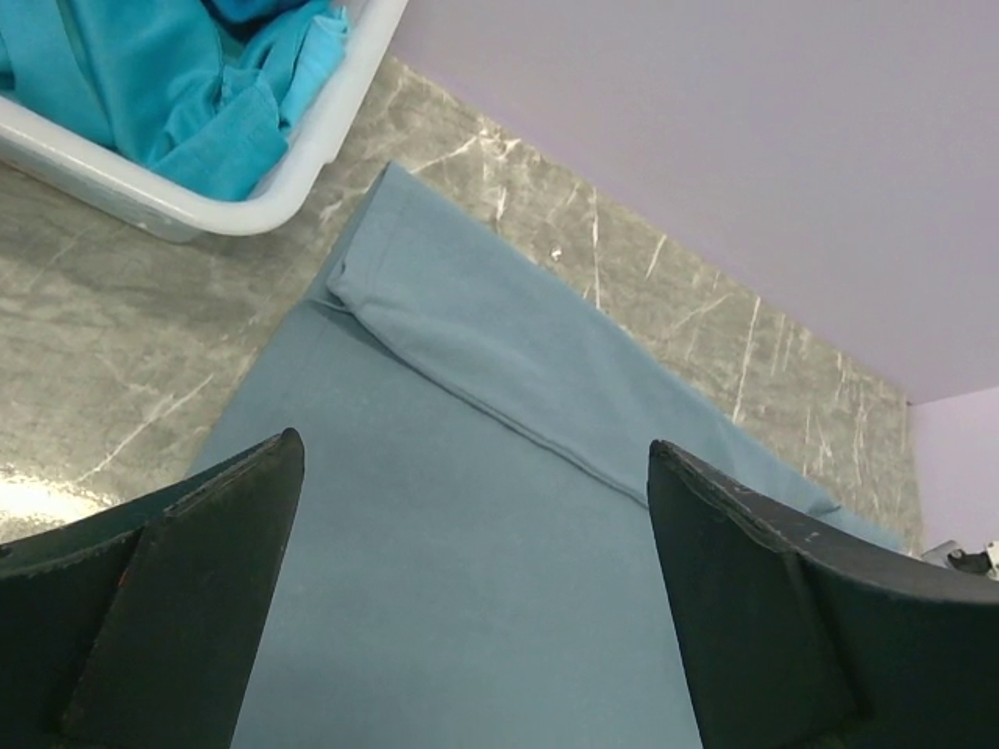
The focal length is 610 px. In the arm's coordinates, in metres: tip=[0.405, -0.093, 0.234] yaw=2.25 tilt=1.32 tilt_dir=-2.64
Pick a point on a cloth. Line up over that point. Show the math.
Cloth: pixel (470, 596)
Where the gripper would land: (245, 538)
Offset right in the picture ≈ 0.138 m
Offset up in the picture ≈ -0.024 m
Picture right, in the arm's axes = (cos(yaw), sin(yaw)) = (cos(2.25), sin(2.25)) = (-0.628, 0.778)
Picture up, in the arm's axes = (-sin(yaw), cos(yaw)) = (-0.778, -0.628)
Move = offset right × picture right + offset up × picture up = 0.138 × (-0.628, 0.778) + (-0.024) × (-0.778, -0.628) = (-0.068, 0.122) m
New position = tip + move = (0.405, -0.093) + (-0.068, 0.122) = (0.337, 0.029) m
Length of the move = √((-0.068)² + 0.122²) = 0.140 m
Lined up before moving (within 0.02 m)? 0.140 ≥ 0.02, so no
